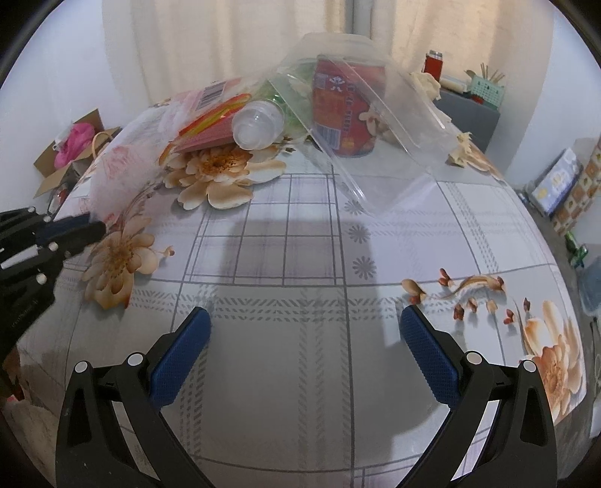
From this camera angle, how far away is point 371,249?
0.14 meters

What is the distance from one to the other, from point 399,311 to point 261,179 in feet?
0.46

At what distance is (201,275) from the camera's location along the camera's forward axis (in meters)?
0.13

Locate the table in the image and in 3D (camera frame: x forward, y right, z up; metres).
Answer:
[301,375], at (0.099, -0.003, -0.061)

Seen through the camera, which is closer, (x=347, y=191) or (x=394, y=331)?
(x=394, y=331)

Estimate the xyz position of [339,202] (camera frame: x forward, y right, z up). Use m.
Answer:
(0.168, 0.024, 0.035)

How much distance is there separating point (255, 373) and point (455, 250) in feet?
0.49

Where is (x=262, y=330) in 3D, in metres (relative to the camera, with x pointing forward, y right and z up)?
(0.114, -0.023, -0.042)

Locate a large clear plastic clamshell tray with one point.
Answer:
(394, 124)

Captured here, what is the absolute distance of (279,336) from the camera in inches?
4.40

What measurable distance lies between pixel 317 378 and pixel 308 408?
0.052 feet

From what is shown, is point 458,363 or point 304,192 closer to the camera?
point 458,363

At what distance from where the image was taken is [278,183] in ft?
0.60

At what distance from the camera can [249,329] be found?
0.11 metres

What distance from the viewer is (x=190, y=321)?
90mm

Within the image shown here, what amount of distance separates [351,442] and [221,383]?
0.07 metres

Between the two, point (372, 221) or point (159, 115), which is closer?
point (372, 221)

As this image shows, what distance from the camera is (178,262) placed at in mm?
139

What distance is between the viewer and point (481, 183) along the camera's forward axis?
19.4 cm
